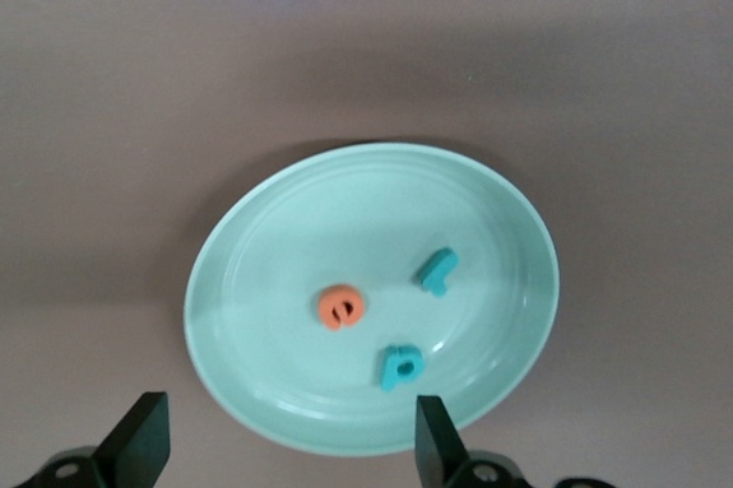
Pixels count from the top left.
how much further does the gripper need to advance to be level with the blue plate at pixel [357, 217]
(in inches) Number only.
4.0
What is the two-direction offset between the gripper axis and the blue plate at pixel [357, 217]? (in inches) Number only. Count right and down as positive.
(+1.1, -2.2)
